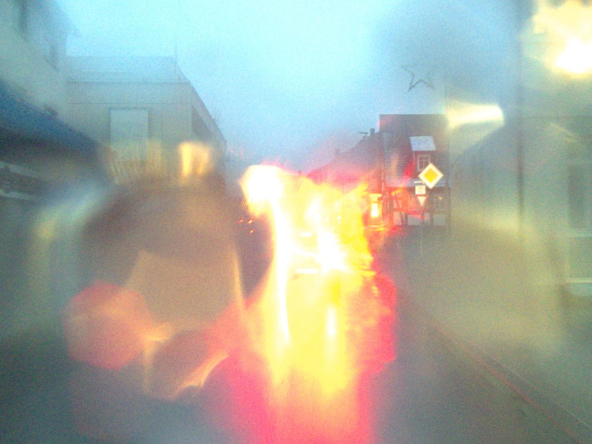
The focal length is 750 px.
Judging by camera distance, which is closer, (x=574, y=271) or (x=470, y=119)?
(x=574, y=271)

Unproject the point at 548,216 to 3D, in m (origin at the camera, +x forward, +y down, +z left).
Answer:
(13.66, -0.10, -4.71)

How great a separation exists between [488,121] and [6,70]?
1765 centimetres

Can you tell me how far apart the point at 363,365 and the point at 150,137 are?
48057 millimetres

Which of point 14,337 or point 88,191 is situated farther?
point 88,191

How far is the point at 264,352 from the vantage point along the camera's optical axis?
8863mm

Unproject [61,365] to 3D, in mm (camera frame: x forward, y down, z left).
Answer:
(18495, 3307, 5653)

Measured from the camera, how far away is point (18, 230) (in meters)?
22.5

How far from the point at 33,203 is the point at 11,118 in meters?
3.61

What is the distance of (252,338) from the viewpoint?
10023 millimetres

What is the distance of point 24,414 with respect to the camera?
6.41 m

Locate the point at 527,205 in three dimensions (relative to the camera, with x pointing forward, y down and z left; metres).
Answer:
(13.68, -0.30, -4.31)

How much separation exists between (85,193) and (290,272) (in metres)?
14.4

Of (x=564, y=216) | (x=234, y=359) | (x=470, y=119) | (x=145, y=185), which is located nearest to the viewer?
(x=234, y=359)

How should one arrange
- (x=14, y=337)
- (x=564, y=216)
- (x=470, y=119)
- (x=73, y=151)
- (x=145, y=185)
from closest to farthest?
(x=14, y=337) → (x=564, y=216) → (x=470, y=119) → (x=73, y=151) → (x=145, y=185)

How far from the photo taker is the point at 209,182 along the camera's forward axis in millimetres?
70157

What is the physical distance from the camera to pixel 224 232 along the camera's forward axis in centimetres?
6411

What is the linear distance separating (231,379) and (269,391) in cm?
57

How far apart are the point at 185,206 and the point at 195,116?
626cm

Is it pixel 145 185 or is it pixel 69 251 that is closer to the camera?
pixel 69 251

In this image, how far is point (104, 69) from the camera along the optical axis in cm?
5711

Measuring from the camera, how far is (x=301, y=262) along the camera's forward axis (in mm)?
17600

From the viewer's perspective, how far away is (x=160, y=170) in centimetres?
5449
